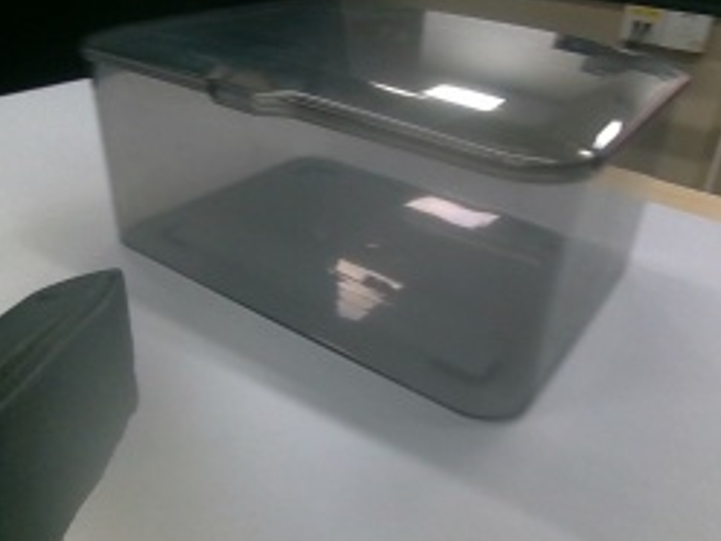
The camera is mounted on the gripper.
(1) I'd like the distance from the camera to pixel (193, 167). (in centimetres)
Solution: 26.4 centimetres
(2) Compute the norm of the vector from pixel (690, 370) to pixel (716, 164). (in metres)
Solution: 1.309 metres
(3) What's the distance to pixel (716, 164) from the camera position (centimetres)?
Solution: 135.7 centimetres
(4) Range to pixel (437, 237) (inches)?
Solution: 8.0 inches
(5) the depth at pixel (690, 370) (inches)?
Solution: 10.1 inches
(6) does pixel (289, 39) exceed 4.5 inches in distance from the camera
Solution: Yes
